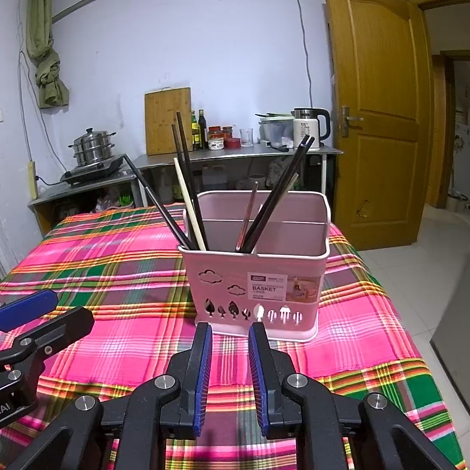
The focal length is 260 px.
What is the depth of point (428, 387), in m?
0.188
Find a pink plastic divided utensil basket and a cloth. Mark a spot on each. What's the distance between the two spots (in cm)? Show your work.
Pink plastic divided utensil basket: at (273, 285), depth ≈ 24.9 cm
Cloth: at (117, 264), depth ≈ 44.5 cm
Difference in the image plane ≈ 24.2 cm
Depth difference = 44.5 − 24.9 = 19.6 cm
Straight-line distance = √(difference in the image plane² + depth difference²) = √(24.2² + 19.6²) = 31.1 cm
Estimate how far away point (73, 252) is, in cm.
51.8
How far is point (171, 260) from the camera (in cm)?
43.9
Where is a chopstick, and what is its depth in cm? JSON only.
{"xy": [190, 245], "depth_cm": 27.0}
